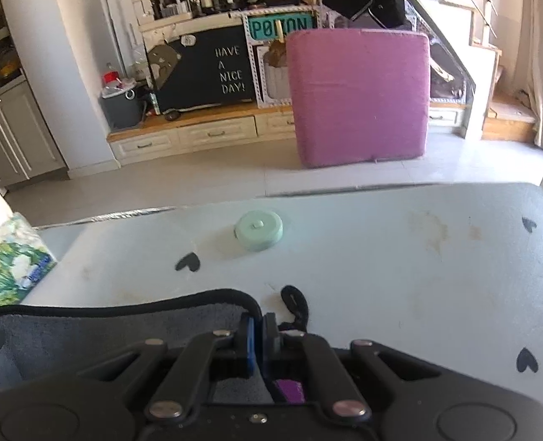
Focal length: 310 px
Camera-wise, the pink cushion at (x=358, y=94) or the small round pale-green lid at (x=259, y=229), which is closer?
The small round pale-green lid, I think.

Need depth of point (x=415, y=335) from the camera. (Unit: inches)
9.0 in, roughly.

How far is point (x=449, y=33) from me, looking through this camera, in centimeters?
I'd say 134.9 cm.

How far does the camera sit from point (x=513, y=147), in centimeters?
About 173.0 cm.

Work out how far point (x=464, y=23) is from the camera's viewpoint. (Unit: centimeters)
About 129.0 cm from the camera.

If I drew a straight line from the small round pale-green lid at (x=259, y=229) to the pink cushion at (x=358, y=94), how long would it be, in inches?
I'd say 52.8 in.

